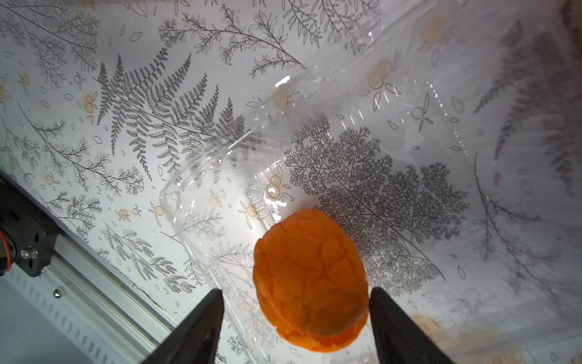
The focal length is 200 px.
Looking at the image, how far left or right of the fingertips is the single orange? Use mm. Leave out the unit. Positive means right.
+7
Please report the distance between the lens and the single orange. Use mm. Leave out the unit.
88
